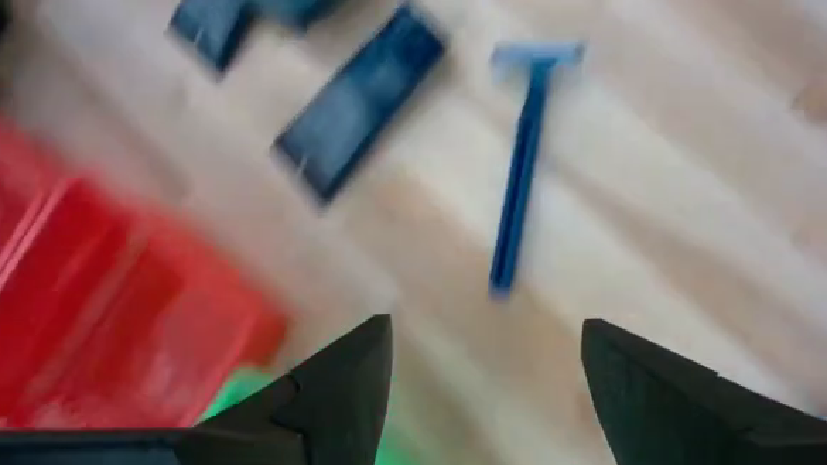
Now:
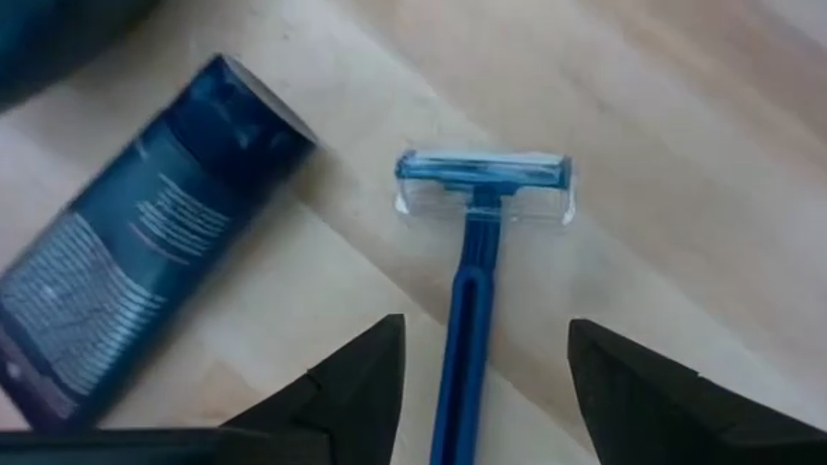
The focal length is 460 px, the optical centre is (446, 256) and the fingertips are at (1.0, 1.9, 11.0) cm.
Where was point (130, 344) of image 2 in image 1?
[353, 153]
